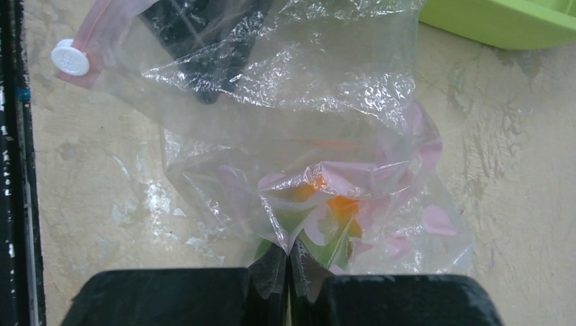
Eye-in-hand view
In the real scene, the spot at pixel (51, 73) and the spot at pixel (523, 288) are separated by 17.6 inches, point to point.
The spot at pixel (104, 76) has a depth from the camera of 8.7 inches.
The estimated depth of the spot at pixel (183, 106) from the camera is 8.5 inches.
